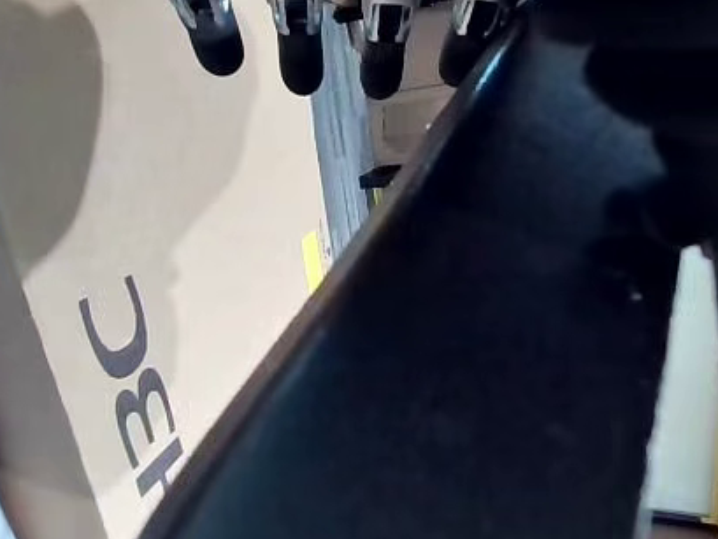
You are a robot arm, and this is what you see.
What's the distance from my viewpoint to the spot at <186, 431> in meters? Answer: 0.299 metres.
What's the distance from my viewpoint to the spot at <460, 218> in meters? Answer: 0.075 metres.
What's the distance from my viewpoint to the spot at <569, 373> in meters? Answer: 0.069 metres.
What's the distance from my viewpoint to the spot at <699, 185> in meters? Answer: 0.062 metres.
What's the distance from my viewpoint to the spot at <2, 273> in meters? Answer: 0.212 metres.
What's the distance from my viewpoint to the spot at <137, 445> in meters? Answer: 0.265 metres.
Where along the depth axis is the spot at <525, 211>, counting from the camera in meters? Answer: It's about 0.076 metres away.
